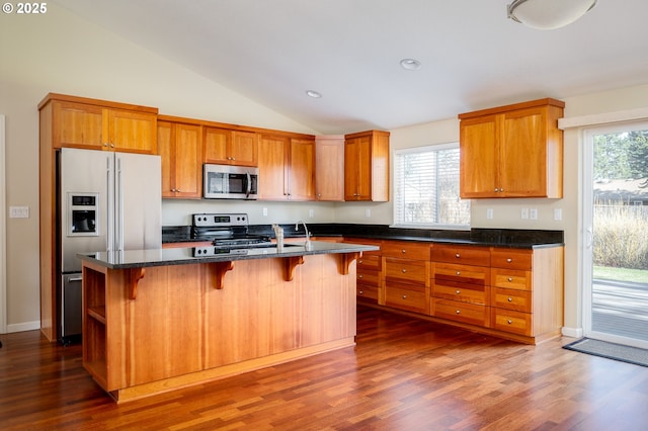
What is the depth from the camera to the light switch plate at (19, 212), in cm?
459.8
